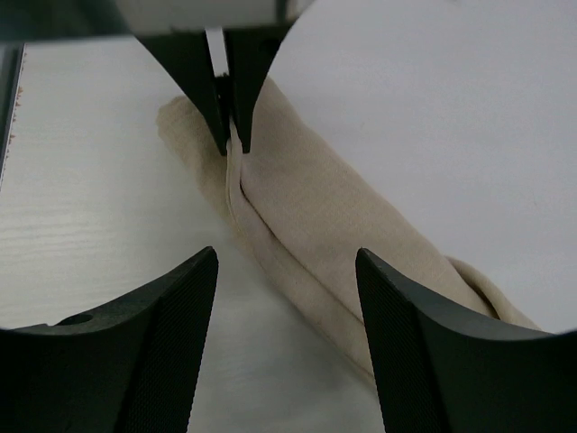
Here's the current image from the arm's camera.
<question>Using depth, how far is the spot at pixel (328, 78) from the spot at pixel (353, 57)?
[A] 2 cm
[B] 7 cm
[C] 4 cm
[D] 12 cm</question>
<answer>[C]</answer>
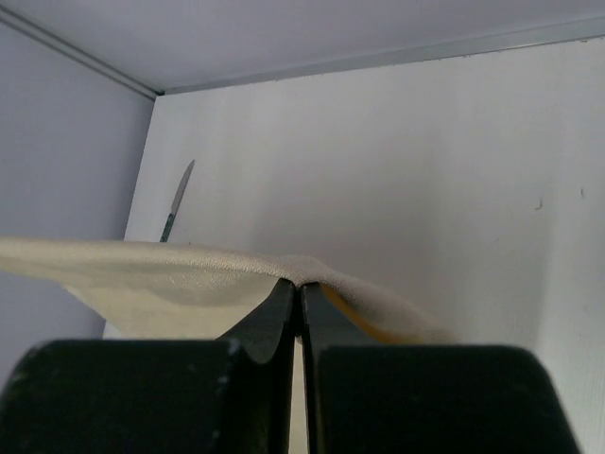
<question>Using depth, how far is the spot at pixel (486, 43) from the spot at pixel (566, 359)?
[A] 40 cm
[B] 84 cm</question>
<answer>[A]</answer>
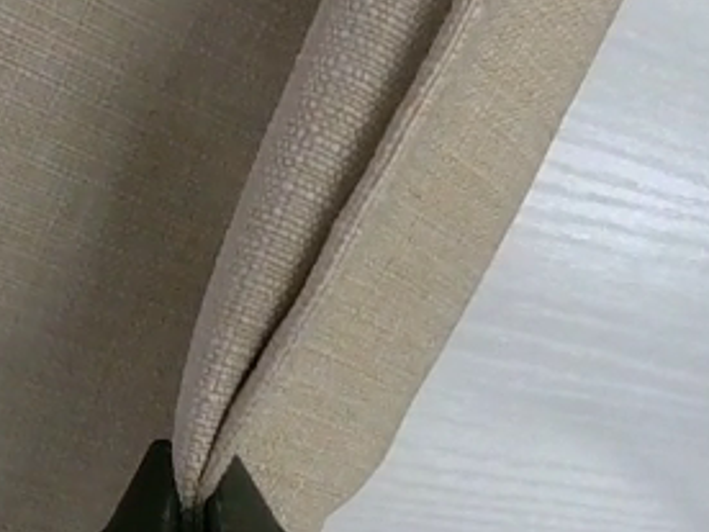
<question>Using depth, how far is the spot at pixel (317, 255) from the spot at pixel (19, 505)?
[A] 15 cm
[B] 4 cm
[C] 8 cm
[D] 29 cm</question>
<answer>[C]</answer>
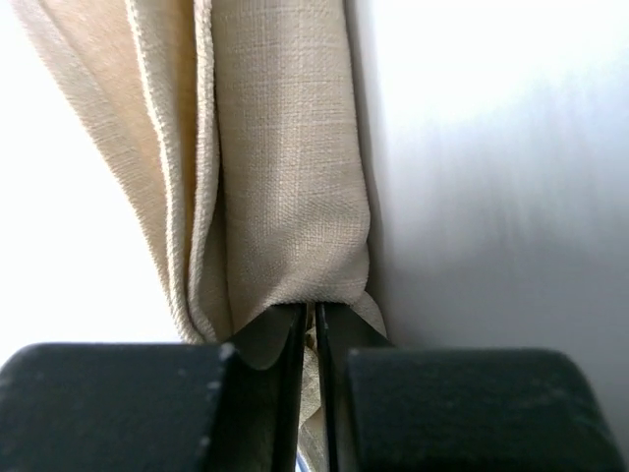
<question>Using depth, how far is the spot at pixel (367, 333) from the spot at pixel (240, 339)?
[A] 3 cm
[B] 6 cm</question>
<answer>[A]</answer>
